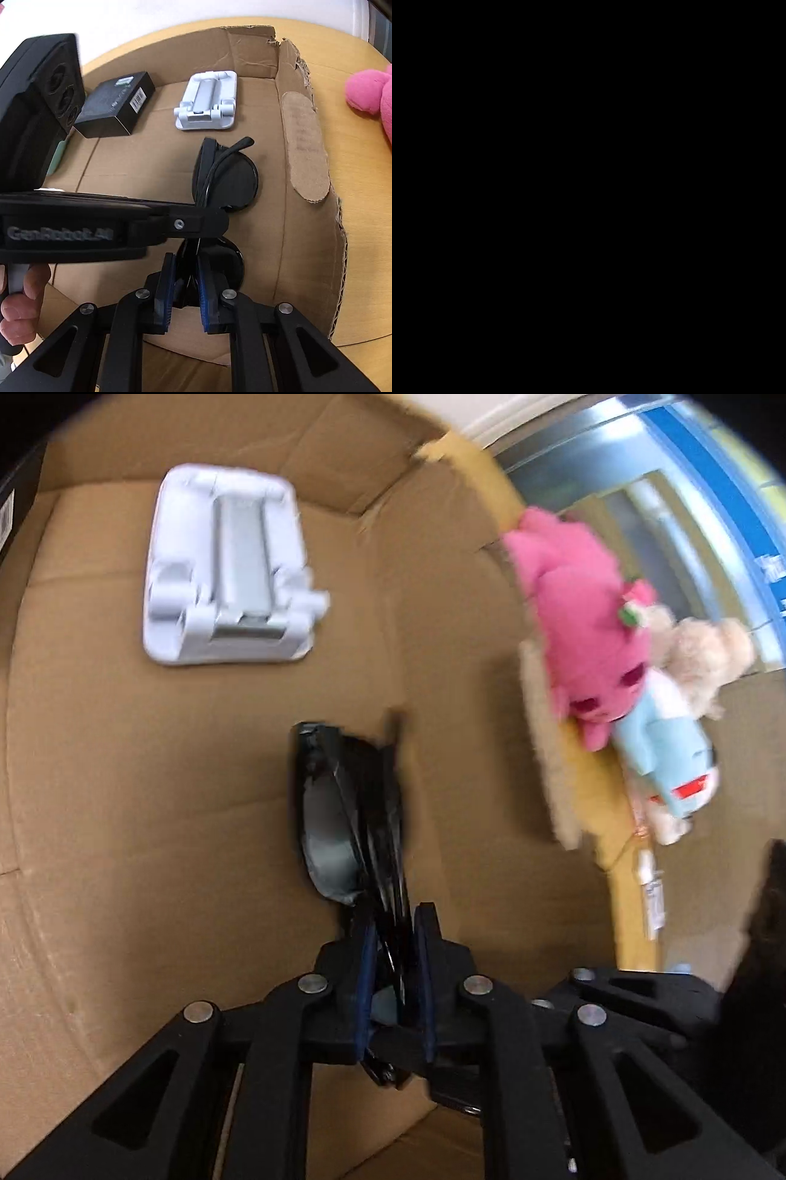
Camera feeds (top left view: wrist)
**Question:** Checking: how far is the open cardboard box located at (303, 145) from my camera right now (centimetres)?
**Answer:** Looks like 7.5cm.

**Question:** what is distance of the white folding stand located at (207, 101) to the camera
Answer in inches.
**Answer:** I'd estimate 6.6in.

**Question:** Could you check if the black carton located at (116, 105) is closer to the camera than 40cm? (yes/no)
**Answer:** Yes

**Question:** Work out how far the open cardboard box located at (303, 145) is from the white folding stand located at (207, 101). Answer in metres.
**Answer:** Approximately 0.121m.

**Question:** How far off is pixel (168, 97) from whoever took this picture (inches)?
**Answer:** Pixel (168, 97) sits about 8.7in away.

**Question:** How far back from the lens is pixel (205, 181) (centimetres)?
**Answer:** Around 12.6cm.

